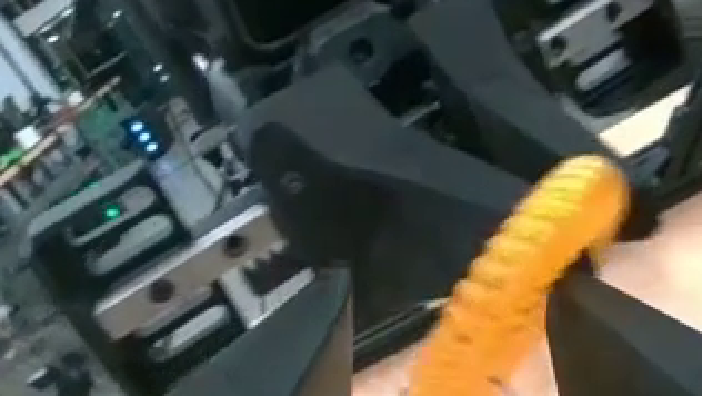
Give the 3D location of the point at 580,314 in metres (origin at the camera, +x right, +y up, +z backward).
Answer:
(0.029, -0.015, -0.090)

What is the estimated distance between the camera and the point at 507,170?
0.145 meters

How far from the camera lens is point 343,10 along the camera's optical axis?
0.640 ft

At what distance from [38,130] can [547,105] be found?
508.4cm

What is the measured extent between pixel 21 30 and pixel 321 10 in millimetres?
5170

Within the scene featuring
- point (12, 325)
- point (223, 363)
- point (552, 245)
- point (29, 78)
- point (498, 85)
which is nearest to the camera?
point (223, 363)

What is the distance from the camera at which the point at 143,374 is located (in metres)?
0.182

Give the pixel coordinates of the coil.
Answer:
(514, 294)

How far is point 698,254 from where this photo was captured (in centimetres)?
48.9

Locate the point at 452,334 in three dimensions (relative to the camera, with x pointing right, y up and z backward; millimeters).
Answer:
(15, -20, -105)

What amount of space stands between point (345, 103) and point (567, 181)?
6.9cm

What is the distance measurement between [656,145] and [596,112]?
40.5cm

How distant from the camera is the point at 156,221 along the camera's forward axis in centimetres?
18.1

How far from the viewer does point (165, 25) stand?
244 millimetres

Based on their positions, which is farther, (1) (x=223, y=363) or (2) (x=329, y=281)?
(2) (x=329, y=281)

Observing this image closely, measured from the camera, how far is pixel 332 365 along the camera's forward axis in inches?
3.39

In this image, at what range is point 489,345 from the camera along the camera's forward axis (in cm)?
10.4

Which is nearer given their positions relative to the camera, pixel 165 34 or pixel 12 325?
pixel 165 34
